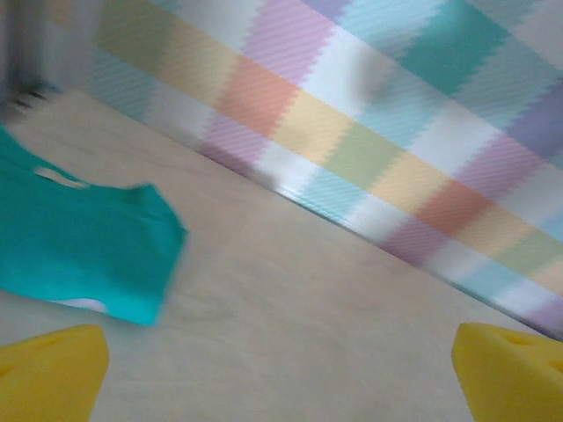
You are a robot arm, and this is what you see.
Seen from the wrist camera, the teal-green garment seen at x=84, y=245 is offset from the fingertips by 164 mm left.
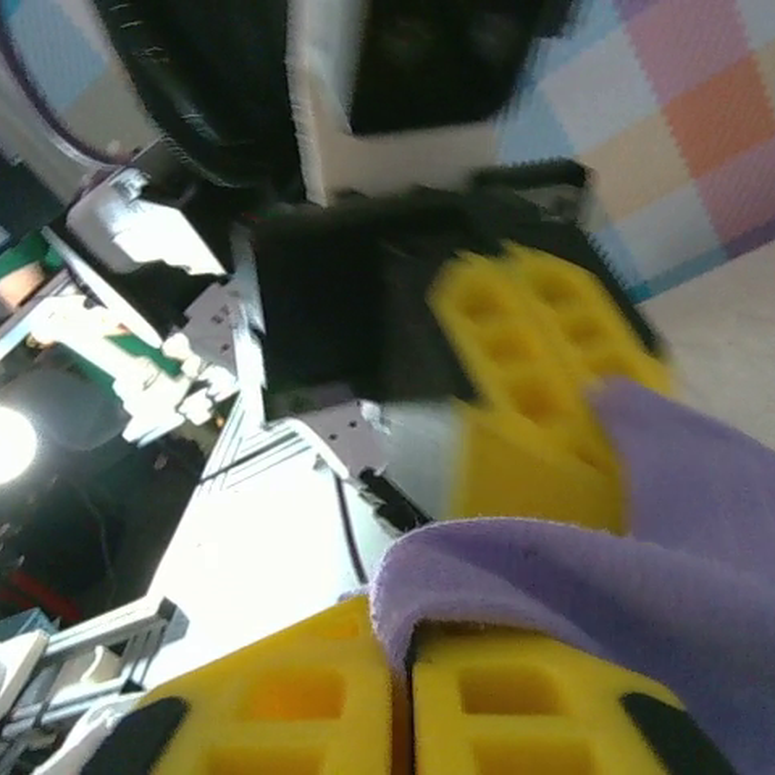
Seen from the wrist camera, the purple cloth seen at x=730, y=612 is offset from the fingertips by 44 mm right.
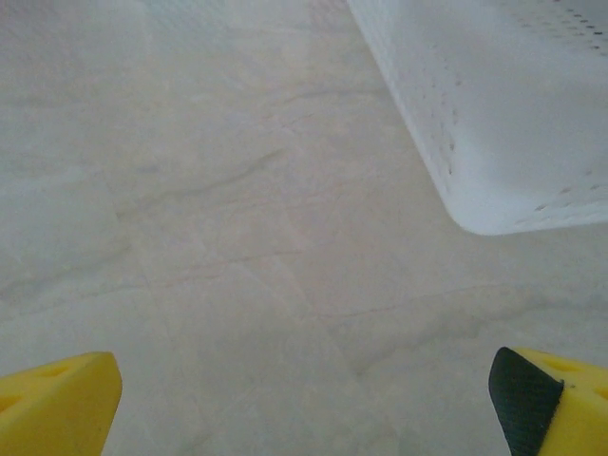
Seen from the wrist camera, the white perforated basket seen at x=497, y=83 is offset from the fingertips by 126 mm right.
